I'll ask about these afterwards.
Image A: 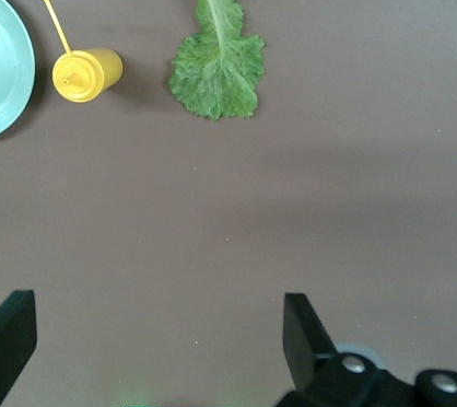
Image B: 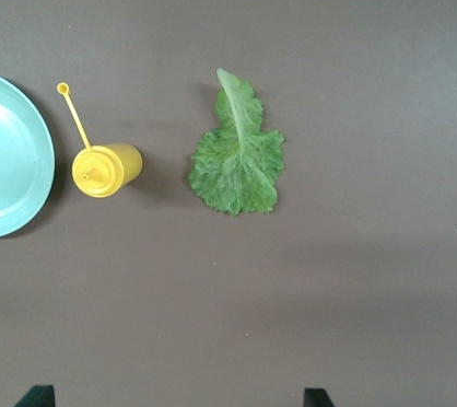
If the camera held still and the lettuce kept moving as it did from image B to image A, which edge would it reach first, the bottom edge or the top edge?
the top edge
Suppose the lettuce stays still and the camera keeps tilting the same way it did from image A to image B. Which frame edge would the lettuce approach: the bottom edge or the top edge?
the bottom edge
